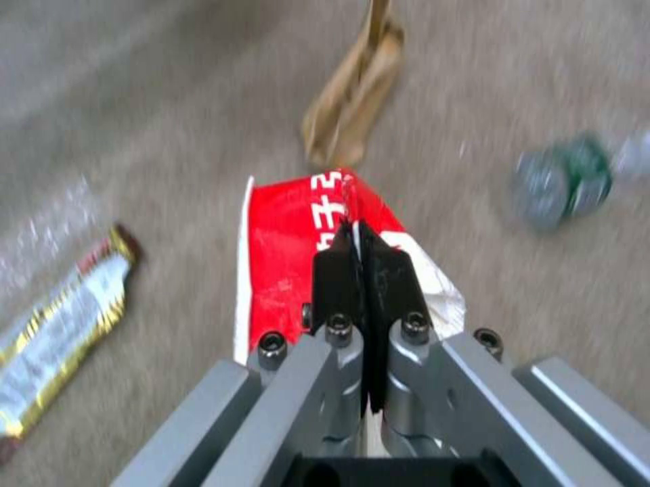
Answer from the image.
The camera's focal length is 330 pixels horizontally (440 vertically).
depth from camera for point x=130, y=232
381 millimeters.
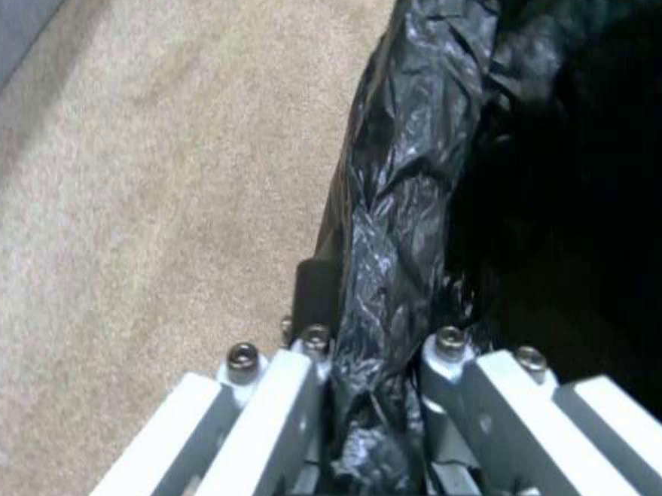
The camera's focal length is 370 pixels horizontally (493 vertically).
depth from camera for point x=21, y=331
319 millimeters.
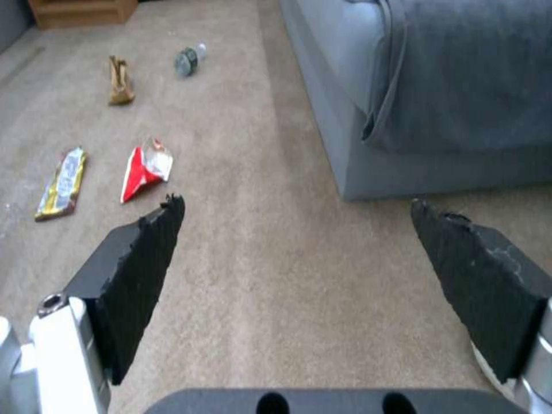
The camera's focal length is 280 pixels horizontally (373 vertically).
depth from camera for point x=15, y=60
1165 millimeters.
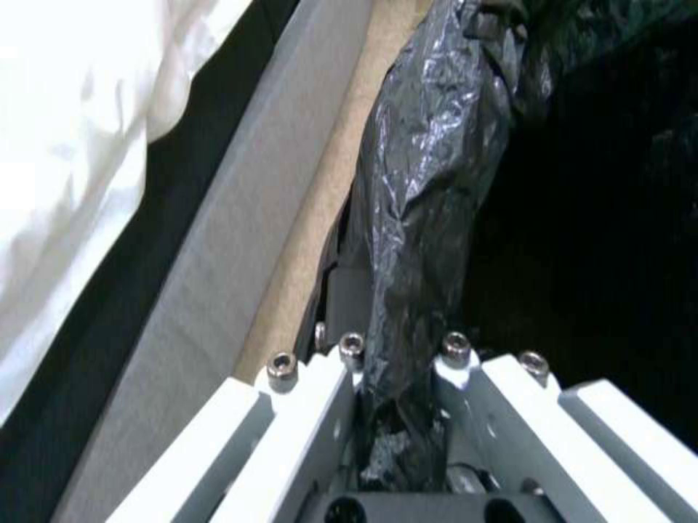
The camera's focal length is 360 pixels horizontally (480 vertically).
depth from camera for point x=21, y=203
225 millimeters.
